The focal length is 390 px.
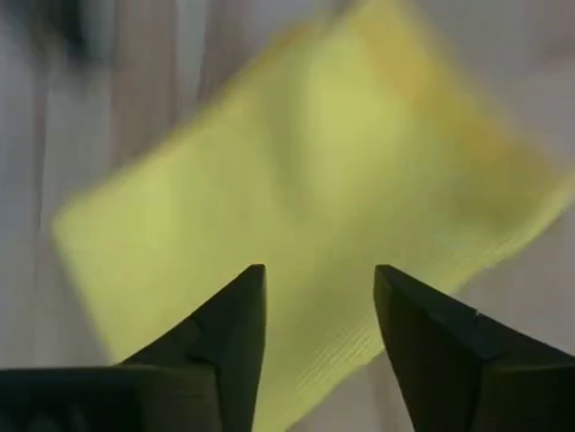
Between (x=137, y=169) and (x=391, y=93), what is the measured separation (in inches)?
5.82

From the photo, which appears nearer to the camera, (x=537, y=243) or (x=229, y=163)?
(x=537, y=243)

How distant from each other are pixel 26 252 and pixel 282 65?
0.604 ft

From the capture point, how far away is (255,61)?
0.742 ft

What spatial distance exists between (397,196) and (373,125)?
0.039 metres

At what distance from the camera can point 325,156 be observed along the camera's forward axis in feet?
0.664

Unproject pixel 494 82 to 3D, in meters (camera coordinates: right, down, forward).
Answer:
(0.105, -0.068, 0.195)

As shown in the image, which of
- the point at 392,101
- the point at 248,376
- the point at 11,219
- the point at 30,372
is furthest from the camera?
the point at 11,219

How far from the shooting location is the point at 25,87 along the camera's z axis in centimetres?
26.0

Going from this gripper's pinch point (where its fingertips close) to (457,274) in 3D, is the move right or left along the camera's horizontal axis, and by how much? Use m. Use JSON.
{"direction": "right", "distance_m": 0.065}

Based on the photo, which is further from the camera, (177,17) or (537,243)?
(177,17)

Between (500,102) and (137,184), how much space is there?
0.651ft

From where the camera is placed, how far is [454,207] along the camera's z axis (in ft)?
0.599

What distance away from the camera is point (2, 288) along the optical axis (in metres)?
0.227

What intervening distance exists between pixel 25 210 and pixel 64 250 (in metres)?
0.040

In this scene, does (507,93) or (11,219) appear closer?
(507,93)

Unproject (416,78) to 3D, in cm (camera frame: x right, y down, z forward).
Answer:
(6.7, -7.1, 20.2)

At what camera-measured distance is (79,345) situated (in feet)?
0.685

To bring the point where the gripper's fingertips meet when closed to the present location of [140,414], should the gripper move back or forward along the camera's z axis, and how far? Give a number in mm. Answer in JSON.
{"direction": "back", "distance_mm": 72}

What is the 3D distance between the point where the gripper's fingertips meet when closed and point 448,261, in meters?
0.092

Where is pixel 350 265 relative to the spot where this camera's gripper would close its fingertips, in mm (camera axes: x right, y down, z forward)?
(18, 6, 78)

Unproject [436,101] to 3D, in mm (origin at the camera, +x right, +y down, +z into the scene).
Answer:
(76, -58, 197)

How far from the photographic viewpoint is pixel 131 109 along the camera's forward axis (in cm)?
23.8

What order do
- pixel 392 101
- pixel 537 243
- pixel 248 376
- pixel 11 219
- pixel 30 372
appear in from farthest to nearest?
pixel 11 219, pixel 392 101, pixel 537 243, pixel 248 376, pixel 30 372

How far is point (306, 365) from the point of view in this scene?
0.591ft

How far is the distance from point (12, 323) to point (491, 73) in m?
0.292

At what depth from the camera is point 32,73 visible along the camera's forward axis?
261 mm
